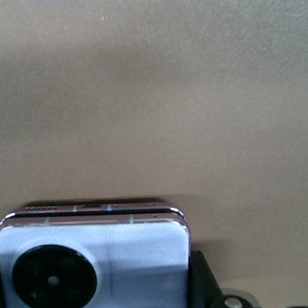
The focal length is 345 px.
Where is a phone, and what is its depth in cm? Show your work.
Position in the image: (91, 276)
Opposite edges: (1, 272), (187, 272)
Size in the image = 187 - 1 = 186 px
True size: about 7.1 cm
Distance from the camera = focal length * true size / size in the image = 345 * 7.1 / 186 = 13.2 cm
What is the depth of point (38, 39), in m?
0.125
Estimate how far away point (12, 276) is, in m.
0.129
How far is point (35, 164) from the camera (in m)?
0.139
